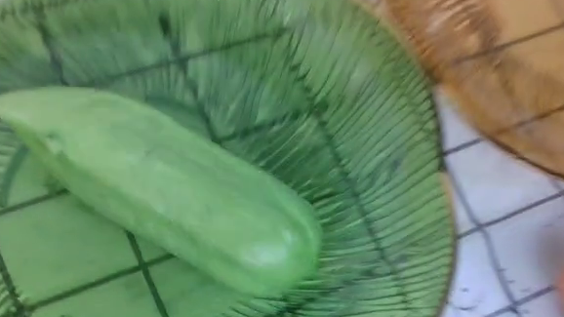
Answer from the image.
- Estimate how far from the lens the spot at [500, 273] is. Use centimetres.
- Roughly 39.1 cm
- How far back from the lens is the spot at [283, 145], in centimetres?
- Roughly 39.1 cm
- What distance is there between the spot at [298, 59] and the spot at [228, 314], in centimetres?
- Roughly 11.7 cm
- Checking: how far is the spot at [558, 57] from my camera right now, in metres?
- Roughly 0.434 m
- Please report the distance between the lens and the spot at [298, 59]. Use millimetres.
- Roughly 398 mm
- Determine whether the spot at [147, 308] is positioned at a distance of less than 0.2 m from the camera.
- Nope
